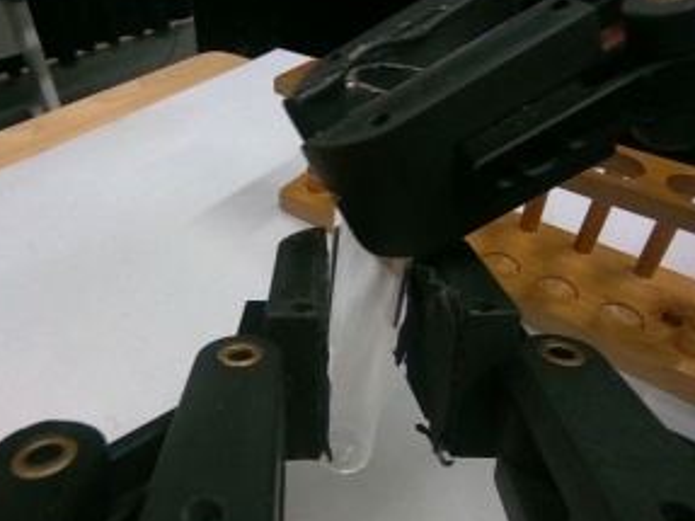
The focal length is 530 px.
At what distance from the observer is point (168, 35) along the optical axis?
2.325 m

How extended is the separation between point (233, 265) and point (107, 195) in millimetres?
112

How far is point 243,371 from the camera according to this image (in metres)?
0.067

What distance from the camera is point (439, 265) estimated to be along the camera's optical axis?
82 millimetres

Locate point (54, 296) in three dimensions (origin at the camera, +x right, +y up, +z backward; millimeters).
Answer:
(-152, -19, -264)

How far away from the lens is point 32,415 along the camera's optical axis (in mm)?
213

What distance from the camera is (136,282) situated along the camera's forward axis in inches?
10.82

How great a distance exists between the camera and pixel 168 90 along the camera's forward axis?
1.642 ft

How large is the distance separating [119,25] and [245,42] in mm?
1150

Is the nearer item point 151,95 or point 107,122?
point 107,122

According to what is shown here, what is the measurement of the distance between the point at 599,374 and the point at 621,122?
0.108 ft

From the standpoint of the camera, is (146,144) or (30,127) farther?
(30,127)

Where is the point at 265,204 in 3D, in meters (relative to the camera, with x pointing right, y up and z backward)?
(-0.053, 0.035, -0.332)

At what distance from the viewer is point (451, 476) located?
0.669ft

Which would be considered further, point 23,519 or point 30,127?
point 30,127

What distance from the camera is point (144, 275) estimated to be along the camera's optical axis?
27.9 centimetres

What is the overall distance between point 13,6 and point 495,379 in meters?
1.770
